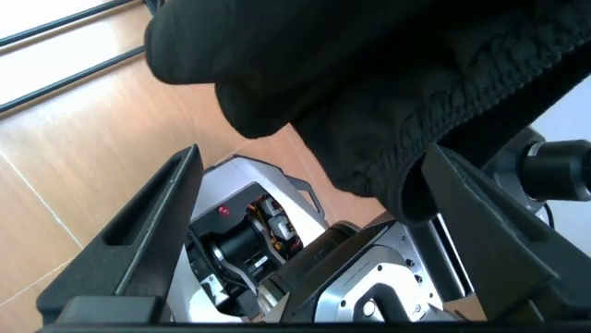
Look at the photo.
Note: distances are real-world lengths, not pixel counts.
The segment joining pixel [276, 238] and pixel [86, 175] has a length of 66cm.
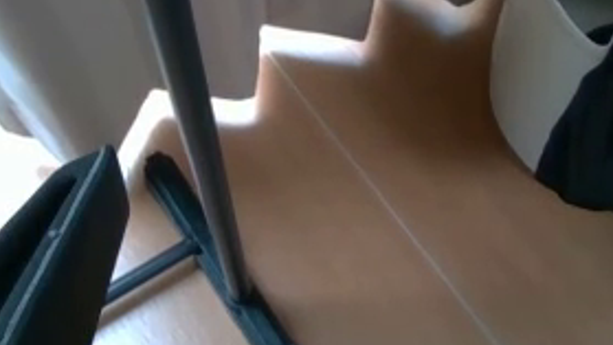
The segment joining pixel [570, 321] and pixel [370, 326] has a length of 23cm.
